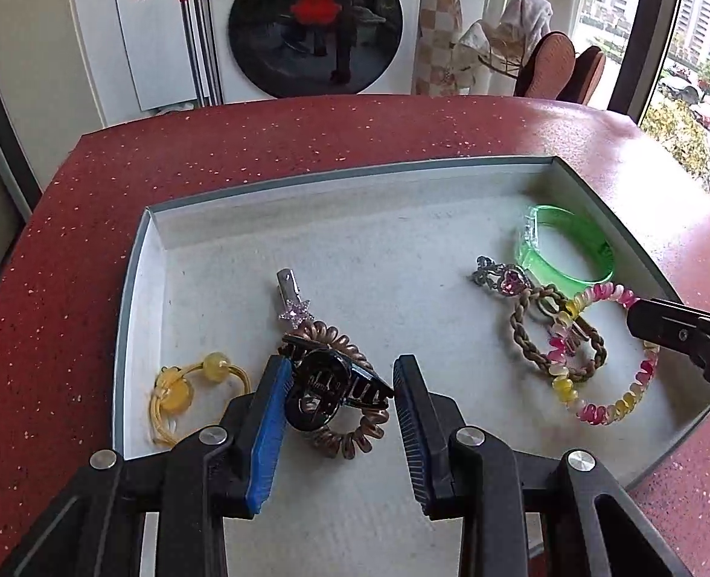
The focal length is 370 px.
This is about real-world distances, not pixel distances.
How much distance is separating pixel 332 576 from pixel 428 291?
0.147m

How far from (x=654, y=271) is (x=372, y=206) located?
0.189 m

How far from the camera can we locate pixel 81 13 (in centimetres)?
44.9

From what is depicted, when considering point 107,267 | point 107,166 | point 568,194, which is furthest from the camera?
point 107,166

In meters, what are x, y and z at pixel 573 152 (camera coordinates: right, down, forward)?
(0.229, -0.138, 0.321)

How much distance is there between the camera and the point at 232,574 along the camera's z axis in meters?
0.110

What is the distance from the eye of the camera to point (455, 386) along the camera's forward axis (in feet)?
0.540

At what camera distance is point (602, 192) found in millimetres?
280

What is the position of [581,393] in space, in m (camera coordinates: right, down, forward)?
(0.116, 0.055, 0.161)

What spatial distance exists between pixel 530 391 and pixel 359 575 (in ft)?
0.375

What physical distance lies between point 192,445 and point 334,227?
0.562 feet

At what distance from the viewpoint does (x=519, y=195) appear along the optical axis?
25.6cm

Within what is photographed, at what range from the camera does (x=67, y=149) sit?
64.8 cm

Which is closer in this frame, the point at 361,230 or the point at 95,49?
the point at 361,230

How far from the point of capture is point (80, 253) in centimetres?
21.5

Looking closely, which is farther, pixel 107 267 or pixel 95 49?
pixel 95 49

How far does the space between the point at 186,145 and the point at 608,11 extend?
5.019 feet

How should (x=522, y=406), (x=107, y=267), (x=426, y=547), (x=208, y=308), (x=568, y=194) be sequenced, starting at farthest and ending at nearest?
(x=568, y=194) > (x=107, y=267) > (x=208, y=308) > (x=522, y=406) > (x=426, y=547)

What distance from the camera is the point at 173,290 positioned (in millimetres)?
193

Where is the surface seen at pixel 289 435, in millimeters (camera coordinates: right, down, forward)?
(-27, 63, 149)

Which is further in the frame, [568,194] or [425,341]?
[568,194]

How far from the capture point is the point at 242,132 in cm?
30.9

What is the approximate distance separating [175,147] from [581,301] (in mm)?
334
